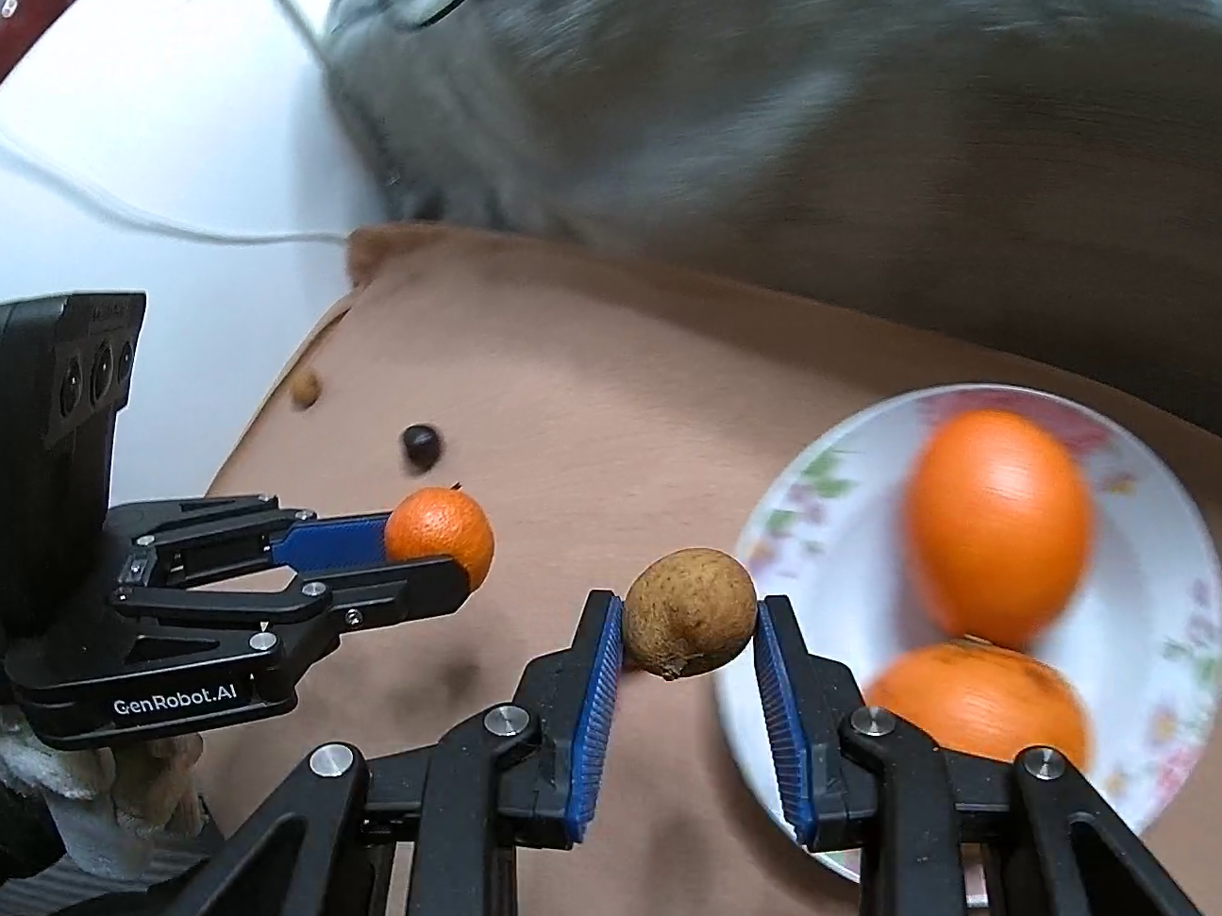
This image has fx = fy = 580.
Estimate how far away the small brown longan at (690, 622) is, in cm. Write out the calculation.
Real size ≈ 2.6 cm
Endpoints: (675, 552), (701, 674)
Size in pixels = sqrt((701 - 675)^2 + (674 - 552)^2) = 125 px
Depth = focal length * real size / size in pixels = 580 * 2.6 / 125 = 12.1 cm
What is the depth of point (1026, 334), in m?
0.19
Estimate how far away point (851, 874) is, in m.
0.14
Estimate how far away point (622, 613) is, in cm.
12.1
